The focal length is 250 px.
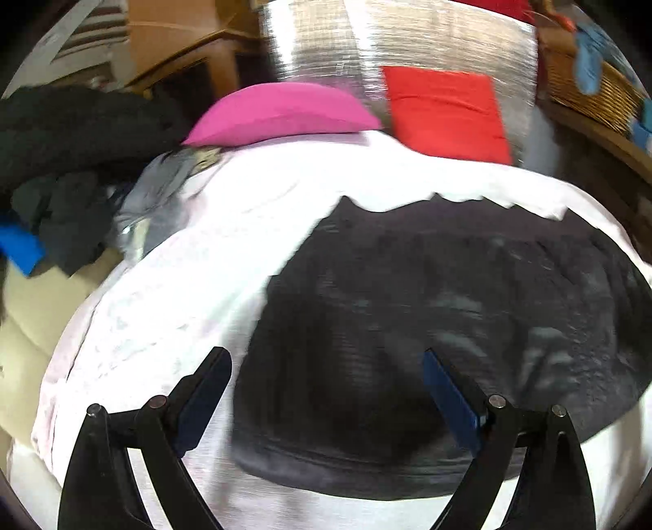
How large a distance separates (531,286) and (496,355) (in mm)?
95

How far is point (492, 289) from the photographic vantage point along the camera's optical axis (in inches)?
7.04

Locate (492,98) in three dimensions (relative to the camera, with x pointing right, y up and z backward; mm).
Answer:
(592, 641, -558)

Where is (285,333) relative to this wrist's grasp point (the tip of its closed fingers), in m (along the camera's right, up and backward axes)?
(-0.028, -0.004, -0.049)

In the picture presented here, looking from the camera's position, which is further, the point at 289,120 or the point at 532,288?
the point at 289,120

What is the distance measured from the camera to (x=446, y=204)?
33.7 cm

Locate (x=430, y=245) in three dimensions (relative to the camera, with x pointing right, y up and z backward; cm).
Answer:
(10.9, 3.5, -24.2)

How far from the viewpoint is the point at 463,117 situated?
1.884 ft

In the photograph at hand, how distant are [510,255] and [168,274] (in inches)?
18.45

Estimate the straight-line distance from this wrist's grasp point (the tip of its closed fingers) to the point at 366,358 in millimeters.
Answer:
44

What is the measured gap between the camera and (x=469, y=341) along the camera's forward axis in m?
0.152

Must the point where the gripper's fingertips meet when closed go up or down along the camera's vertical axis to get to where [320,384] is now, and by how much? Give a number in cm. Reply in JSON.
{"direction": "down", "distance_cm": 3.2}

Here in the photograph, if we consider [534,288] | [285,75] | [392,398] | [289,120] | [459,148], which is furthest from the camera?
[285,75]

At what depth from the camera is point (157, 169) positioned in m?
0.405

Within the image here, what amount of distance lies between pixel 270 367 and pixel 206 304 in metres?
0.160

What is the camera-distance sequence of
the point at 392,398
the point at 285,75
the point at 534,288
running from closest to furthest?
the point at 392,398 → the point at 534,288 → the point at 285,75

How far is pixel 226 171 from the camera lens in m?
0.491

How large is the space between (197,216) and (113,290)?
24.9 centimetres

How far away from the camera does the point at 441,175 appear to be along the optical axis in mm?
446

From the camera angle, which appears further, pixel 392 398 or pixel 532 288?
pixel 532 288

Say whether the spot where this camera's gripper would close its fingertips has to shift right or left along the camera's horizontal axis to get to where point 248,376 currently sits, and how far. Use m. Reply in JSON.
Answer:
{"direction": "left", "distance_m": 0.051}

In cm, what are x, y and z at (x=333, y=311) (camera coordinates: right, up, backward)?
(0.6, -2.4, -19.0)

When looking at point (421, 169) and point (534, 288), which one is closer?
point (534, 288)

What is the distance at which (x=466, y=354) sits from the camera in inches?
5.76

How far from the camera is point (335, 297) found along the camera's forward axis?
200 mm

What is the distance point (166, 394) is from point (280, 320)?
0.504 ft

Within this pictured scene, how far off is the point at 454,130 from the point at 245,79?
73.6 cm
